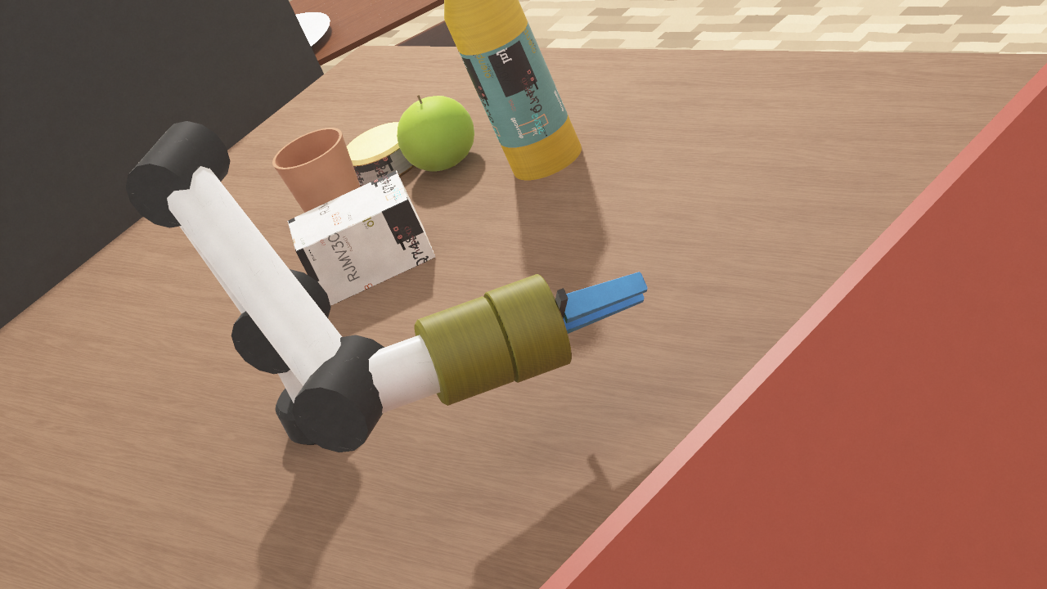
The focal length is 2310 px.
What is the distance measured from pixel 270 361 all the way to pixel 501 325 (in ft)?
0.957

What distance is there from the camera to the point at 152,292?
2.503 meters

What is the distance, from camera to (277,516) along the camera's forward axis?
1995 mm

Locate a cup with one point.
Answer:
[316, 168]

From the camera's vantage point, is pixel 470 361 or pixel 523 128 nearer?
pixel 470 361

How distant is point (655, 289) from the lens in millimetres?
2075

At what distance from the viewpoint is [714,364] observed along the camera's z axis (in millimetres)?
1927

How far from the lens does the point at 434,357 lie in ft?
5.989

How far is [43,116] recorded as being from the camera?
273.4cm

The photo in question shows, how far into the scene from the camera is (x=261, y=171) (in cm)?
267.4

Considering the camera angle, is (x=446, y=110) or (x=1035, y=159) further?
(x=446, y=110)

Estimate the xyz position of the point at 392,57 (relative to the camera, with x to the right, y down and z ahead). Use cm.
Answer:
(-16.0, -28.9, 282.0)

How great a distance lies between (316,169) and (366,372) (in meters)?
0.572

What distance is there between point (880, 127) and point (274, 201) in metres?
0.743

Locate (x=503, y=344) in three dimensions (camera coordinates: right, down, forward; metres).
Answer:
(-0.016, 0.040, 1.833)

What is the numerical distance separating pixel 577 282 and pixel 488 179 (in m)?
0.302

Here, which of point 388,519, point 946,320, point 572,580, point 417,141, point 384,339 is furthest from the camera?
point 417,141

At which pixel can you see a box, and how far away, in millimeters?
[361,238], 2279 millimeters

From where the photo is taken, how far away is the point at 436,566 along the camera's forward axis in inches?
72.15
